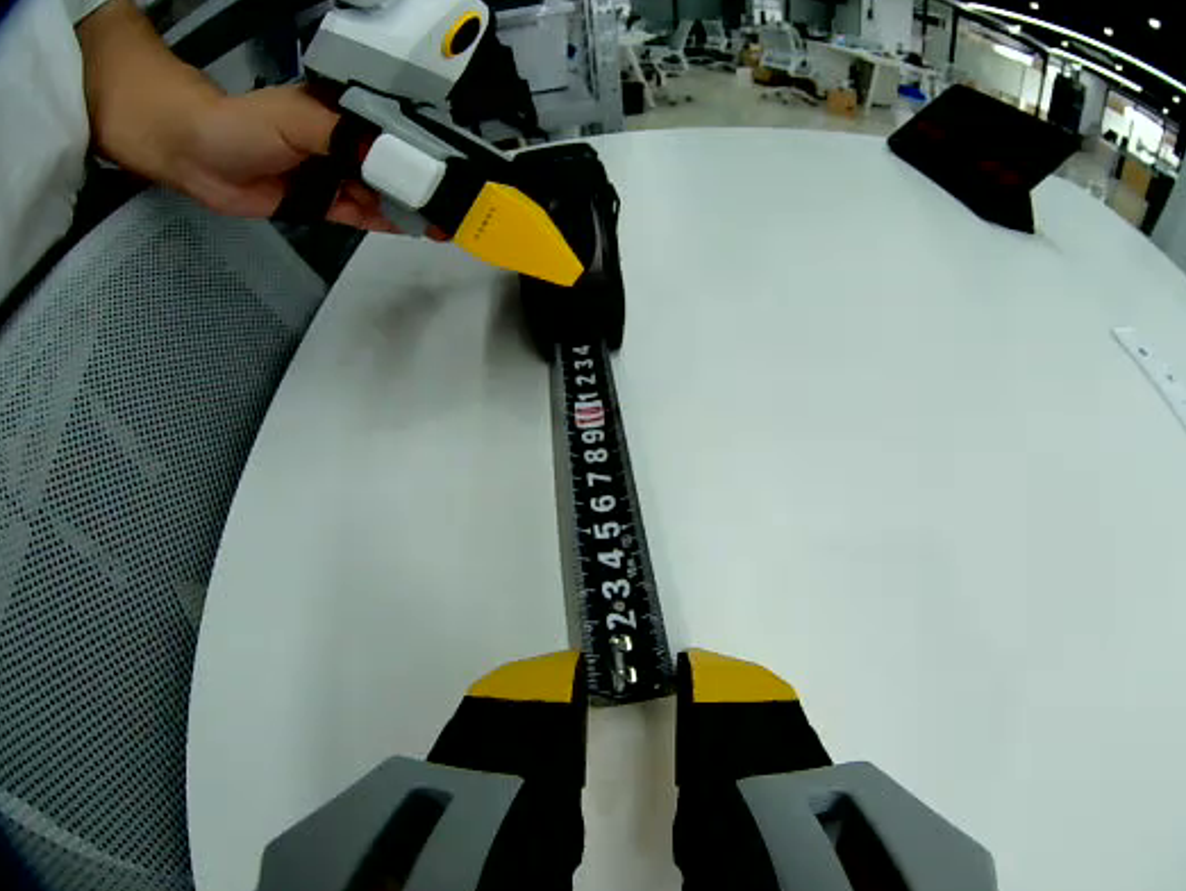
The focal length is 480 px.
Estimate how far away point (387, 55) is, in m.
0.136
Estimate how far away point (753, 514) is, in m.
0.154
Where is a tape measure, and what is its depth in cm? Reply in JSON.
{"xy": [610, 567], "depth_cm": 13.1}
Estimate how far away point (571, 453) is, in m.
0.161
